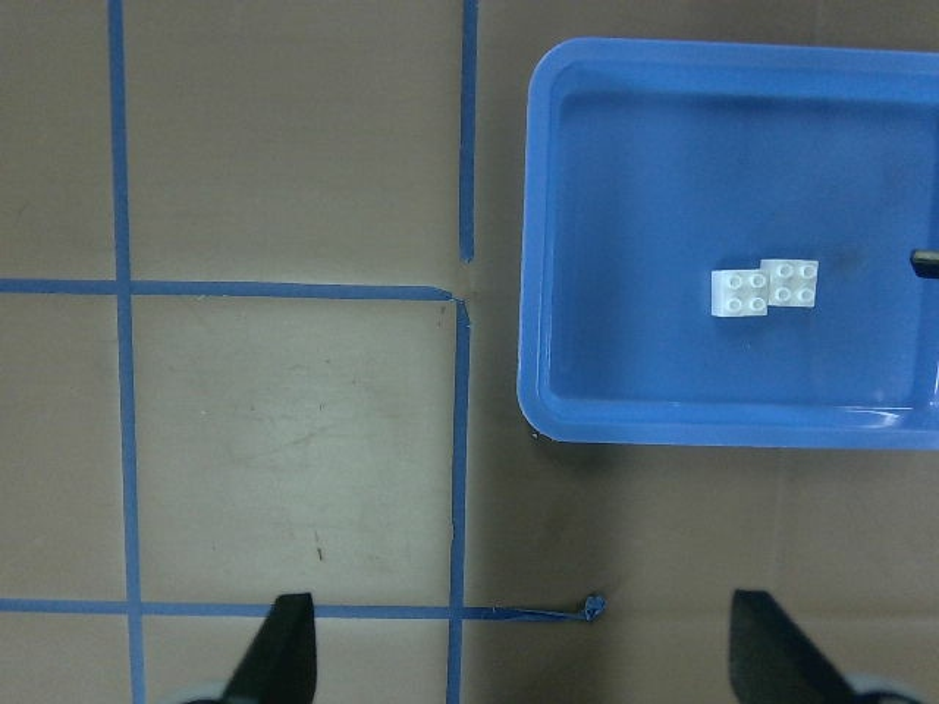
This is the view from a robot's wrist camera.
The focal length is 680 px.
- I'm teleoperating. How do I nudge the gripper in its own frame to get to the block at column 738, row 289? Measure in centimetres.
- Move 16.6 centimetres to the right, 6.7 centimetres up and 31.5 centimetres forward.
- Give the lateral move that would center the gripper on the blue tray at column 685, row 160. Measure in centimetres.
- That's 13.3 centimetres to the right.
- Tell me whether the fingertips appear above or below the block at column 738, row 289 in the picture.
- The fingertips appear below the block at column 738, row 289 in the picture.
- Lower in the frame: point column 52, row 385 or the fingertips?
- In the frame, the fingertips appear lower than point column 52, row 385.
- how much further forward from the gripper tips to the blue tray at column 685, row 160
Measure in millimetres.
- That'd be 334 millimetres.
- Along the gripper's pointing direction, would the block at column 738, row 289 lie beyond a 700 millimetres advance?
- No.
